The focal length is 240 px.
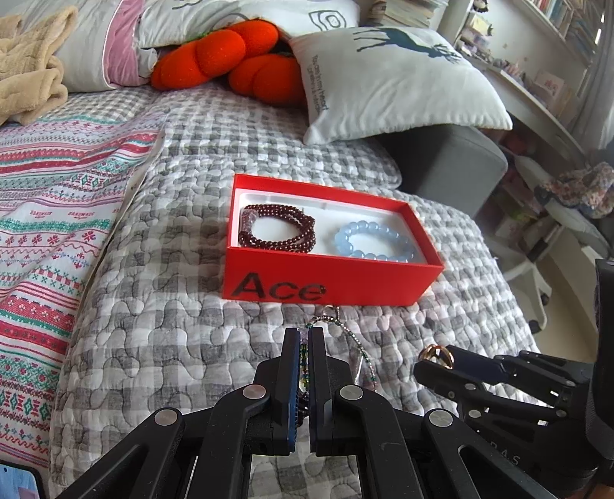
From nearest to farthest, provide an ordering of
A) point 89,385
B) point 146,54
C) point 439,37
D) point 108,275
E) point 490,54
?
1. point 89,385
2. point 108,275
3. point 439,37
4. point 146,54
5. point 490,54

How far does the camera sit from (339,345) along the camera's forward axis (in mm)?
214

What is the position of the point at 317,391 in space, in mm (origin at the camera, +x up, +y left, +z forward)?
(-41, -3, 80)

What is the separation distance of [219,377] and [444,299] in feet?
0.778

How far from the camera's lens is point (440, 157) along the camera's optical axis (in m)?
0.427

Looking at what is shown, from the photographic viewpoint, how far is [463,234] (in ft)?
1.290

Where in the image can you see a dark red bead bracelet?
(276, 228)

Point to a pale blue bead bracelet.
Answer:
(374, 240)

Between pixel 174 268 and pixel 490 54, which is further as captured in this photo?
pixel 490 54

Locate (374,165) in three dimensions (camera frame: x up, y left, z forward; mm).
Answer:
(171, -121, 491)

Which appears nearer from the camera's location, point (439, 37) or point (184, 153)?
point (184, 153)

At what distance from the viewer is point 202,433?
0.064 m

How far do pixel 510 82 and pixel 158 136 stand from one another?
1051 millimetres

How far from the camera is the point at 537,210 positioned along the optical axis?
41.09 inches

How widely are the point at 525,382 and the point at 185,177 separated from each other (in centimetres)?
38.4

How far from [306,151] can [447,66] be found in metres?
0.323

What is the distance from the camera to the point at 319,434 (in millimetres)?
66

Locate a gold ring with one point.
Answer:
(436, 353)

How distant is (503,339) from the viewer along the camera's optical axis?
268 mm

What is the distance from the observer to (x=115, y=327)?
17.1cm
